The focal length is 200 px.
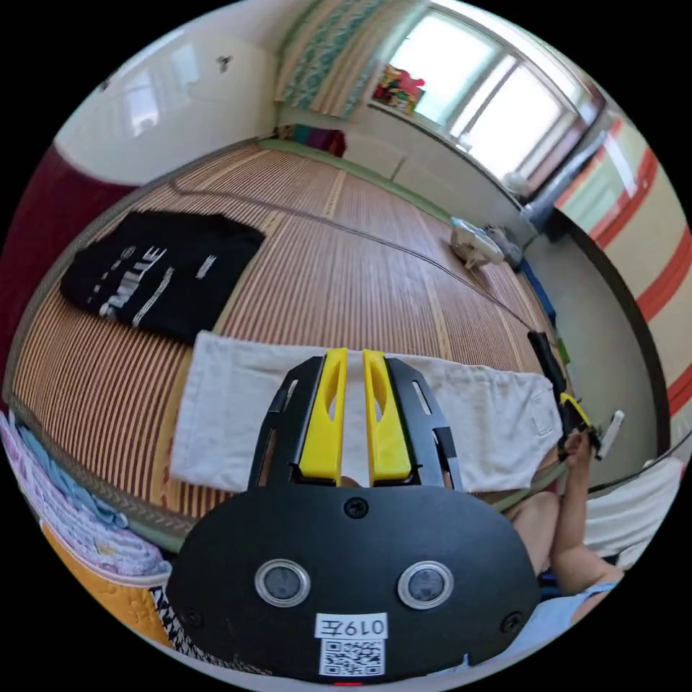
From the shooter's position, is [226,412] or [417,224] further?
[417,224]

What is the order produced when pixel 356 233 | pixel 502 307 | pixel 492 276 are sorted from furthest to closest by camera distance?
pixel 492 276, pixel 502 307, pixel 356 233

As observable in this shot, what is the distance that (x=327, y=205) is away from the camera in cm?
74.2

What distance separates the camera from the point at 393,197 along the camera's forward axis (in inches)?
46.70

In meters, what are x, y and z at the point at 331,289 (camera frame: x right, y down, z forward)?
(-0.046, -0.156, 0.500)

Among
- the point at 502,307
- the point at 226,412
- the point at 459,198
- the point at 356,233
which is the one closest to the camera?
the point at 226,412

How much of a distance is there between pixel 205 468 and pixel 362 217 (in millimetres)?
997

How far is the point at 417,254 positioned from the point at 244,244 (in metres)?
0.686

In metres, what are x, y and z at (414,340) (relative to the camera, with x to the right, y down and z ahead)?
(0.170, -0.028, 0.520)

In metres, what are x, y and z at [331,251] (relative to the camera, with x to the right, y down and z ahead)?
(-0.056, -0.308, 0.581)

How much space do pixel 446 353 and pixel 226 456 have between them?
57.3 centimetres

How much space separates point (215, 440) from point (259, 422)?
2.82 inches

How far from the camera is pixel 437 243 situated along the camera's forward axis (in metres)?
1.019

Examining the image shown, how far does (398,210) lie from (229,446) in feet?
4.506

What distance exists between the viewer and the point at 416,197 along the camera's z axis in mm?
1494

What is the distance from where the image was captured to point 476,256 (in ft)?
3.251

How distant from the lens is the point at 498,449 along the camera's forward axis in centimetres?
44.0

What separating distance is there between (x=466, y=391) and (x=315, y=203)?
2.887 ft

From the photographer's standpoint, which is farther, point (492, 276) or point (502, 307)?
point (492, 276)

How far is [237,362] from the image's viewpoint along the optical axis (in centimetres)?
29.7

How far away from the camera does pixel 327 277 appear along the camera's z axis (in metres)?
0.514

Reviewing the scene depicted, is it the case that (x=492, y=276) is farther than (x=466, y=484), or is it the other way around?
(x=492, y=276)

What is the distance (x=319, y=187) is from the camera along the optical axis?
82.0 centimetres
